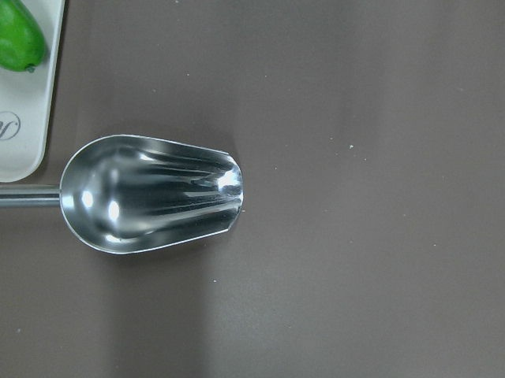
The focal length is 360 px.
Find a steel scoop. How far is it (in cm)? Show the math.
Location: (134, 193)
Opposite edges: (121, 135), (121, 253)
Size in the image = 253 − 135 = 118 px
Real size ≈ 10.1 cm
Distance = focal length × real size ÷ size in the image = 360 × 10.1 ÷ 118 = 30.8 cm
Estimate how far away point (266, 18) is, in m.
0.323
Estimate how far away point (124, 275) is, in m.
0.343
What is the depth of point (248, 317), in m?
0.345
